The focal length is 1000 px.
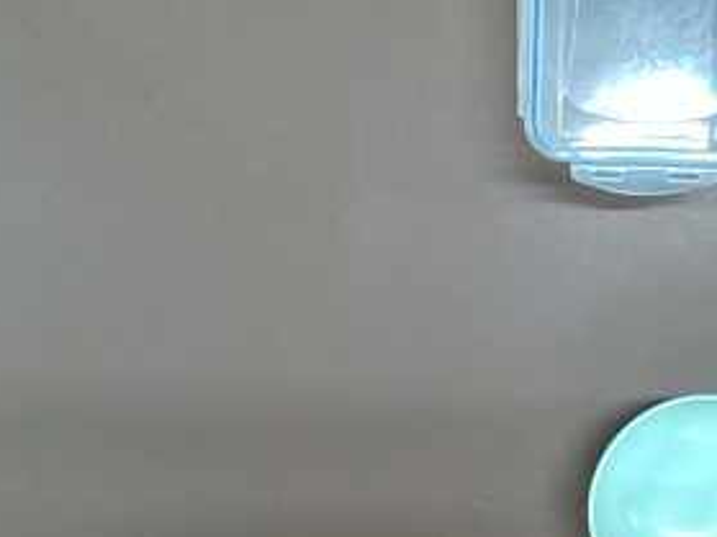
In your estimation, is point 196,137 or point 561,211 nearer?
point 561,211

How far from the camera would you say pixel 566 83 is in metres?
0.550

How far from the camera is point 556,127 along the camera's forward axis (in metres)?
0.548

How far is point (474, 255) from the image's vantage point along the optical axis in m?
0.611

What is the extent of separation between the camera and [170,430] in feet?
2.107

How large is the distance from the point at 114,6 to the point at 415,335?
0.886ft

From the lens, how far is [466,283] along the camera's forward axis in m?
0.612

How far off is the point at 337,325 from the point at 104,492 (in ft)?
0.604

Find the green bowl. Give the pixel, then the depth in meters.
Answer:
(705, 512), 0.571 meters

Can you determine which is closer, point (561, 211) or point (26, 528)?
point (561, 211)

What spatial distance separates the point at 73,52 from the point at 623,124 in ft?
1.113

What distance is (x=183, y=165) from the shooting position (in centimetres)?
64.3

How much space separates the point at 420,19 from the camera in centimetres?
61.7

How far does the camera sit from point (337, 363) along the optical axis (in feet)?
2.045

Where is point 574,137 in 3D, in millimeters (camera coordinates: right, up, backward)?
(119, 72, -546)

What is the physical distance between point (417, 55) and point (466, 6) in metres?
0.041

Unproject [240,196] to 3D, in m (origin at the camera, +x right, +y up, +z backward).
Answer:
(-0.070, 0.043, -0.636)
